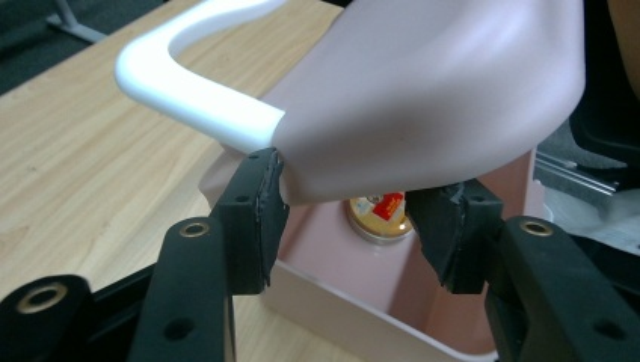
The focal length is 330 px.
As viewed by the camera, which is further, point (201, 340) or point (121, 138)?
point (121, 138)

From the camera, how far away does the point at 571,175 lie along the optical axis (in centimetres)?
119.0

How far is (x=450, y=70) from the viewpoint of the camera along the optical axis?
0.072m

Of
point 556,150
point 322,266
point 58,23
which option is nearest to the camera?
point 322,266

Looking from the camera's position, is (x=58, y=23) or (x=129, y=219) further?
(x=58, y=23)

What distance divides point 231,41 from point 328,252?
0.368 metres

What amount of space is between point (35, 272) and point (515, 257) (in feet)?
1.173

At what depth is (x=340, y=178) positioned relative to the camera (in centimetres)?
11.2

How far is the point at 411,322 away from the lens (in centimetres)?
27.4

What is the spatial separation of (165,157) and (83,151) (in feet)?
0.290

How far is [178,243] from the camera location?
0.067 meters

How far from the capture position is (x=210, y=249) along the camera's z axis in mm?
65

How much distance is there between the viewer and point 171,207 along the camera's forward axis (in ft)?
1.061

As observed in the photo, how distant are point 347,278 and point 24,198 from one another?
321 millimetres

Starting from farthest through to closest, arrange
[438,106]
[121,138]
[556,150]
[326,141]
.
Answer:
[556,150] > [121,138] > [326,141] > [438,106]

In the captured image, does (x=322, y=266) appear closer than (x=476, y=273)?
No

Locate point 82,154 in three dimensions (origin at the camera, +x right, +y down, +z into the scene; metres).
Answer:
(-0.258, -0.029, 0.352)

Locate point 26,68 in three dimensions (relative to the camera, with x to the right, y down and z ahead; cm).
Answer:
(-128.1, -49.2, 141.8)

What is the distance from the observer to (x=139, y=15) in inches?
66.74

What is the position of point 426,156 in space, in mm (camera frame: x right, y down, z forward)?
(27, -6, 83)

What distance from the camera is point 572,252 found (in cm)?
6.3

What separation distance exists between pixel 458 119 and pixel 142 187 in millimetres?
336

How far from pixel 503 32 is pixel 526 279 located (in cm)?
5.1
